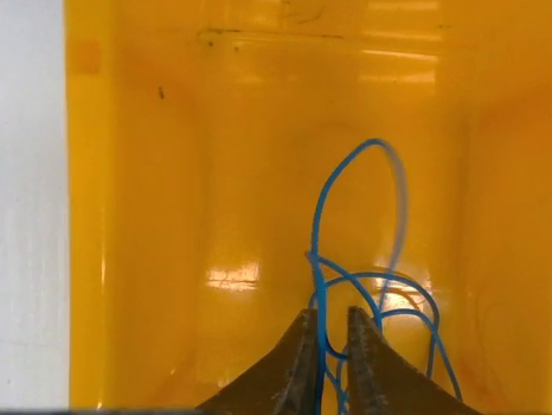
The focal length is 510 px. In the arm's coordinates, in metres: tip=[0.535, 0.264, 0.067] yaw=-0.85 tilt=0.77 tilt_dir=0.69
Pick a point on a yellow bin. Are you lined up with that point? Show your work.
Yellow bin: at (246, 66)
Spot straight below the gripper: (325, 287)
Offset right in the image ≈ -0.026 m
Offset up in the image ≈ 0.078 m
Image right, in the arm's axes = (cos(yaw), sin(yaw)) = (cos(-0.85), sin(-0.85)) = (0.660, -0.751)
Image up, in the arm's axes = (-sin(yaw), cos(yaw)) = (0.751, 0.660)
Move = offset right × image right + offset up × image up = -0.026 × (0.660, -0.751) + 0.078 × (0.751, 0.660) = (0.041, 0.071) m
Target = tip + move = (0.535, 0.264) + (0.041, 0.071) = (0.576, 0.335) m
Distance to move = √(0.041² + 0.071²) = 0.082 m
Lined up (within 0.02 m)? 0.082 ≥ 0.02, so no
